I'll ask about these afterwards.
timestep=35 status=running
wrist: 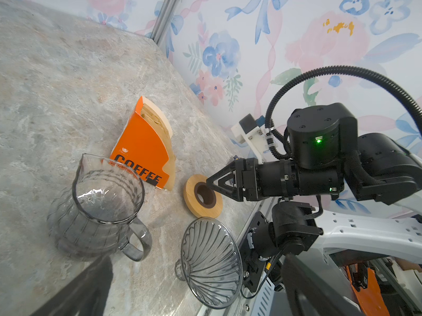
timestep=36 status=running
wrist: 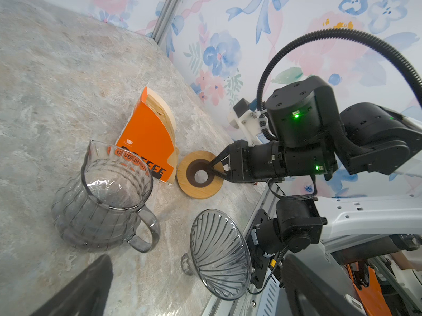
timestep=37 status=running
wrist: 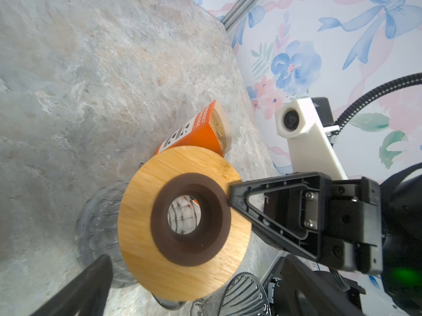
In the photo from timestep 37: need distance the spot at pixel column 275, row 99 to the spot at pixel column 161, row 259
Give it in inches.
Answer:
25.3 inches
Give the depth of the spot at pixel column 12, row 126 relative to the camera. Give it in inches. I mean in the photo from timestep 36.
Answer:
9.1 inches
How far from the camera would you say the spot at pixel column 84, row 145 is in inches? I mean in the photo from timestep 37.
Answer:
8.3 inches
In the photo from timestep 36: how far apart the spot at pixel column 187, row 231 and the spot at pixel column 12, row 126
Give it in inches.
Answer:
12.0 inches
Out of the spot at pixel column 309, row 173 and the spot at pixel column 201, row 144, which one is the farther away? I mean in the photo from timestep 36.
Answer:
The spot at pixel column 201, row 144
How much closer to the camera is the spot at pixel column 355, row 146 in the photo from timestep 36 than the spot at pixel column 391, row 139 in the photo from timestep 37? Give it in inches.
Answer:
10.0 inches
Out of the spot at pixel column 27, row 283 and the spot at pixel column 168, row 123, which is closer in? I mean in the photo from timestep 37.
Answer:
The spot at pixel column 27, row 283
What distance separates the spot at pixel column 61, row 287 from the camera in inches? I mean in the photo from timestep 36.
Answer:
7.1 inches
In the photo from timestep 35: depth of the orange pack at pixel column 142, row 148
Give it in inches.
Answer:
11.6 inches
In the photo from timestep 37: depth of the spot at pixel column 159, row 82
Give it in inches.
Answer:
13.2 inches
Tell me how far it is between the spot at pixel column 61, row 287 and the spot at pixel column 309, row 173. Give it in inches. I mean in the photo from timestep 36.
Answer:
13.2 inches
